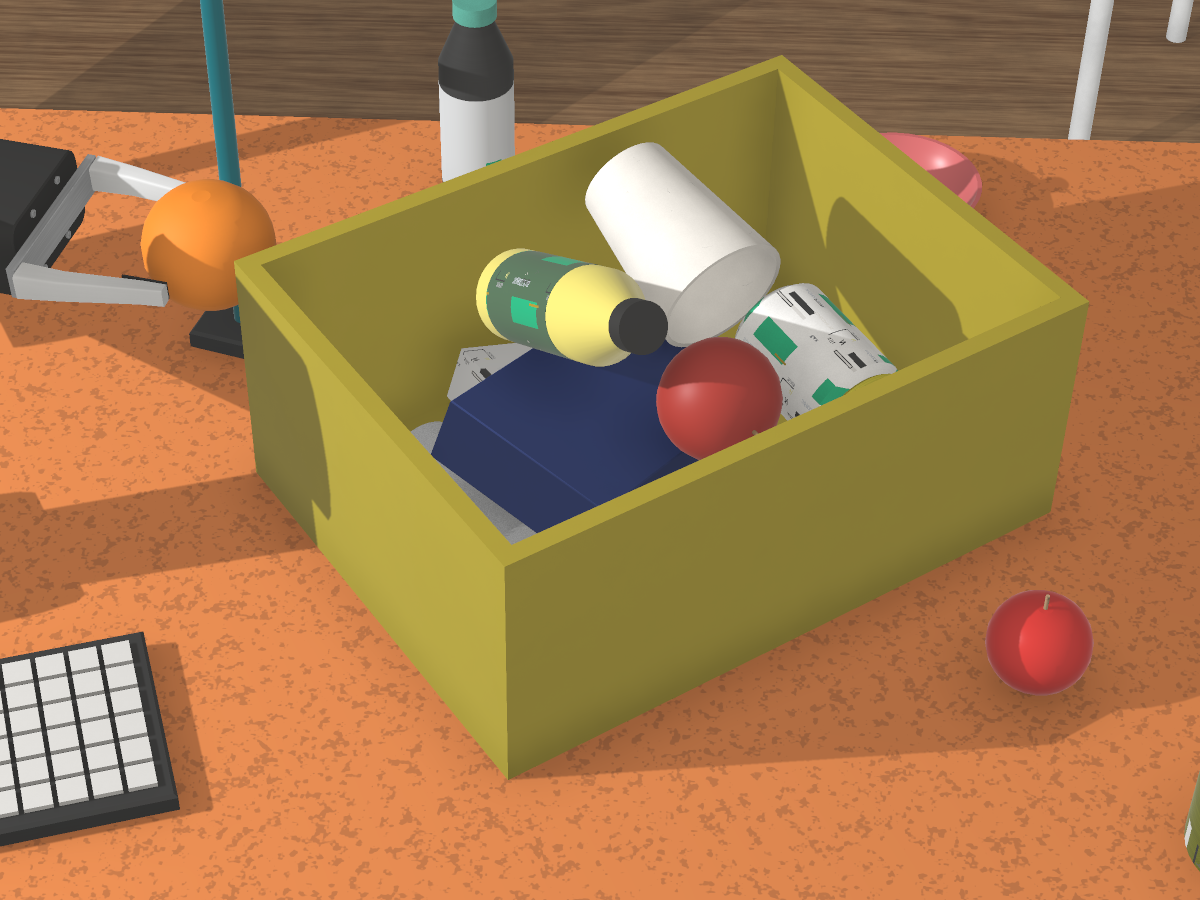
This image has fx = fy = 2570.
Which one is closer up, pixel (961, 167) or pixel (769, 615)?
Pixel (769, 615).
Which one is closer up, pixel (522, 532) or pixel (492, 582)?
Pixel (492, 582).
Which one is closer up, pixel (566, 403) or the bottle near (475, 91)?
Pixel (566, 403).
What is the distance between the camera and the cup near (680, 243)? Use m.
Approximately 1.52 meters.
